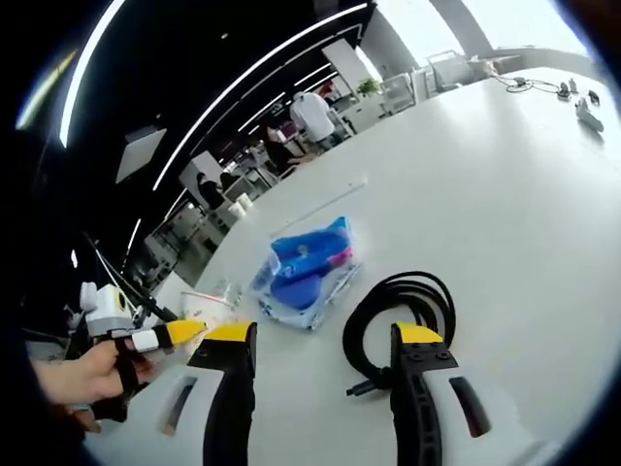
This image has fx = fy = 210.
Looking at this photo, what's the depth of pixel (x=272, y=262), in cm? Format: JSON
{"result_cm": 33.9}

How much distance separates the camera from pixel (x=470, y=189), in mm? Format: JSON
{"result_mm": 232}

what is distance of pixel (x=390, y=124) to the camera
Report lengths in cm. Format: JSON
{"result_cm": 72.7}

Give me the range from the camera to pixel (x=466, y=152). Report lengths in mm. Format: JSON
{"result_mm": 293}

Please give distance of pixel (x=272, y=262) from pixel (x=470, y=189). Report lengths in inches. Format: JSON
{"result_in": 13.2}

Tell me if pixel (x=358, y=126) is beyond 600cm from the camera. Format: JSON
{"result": false}

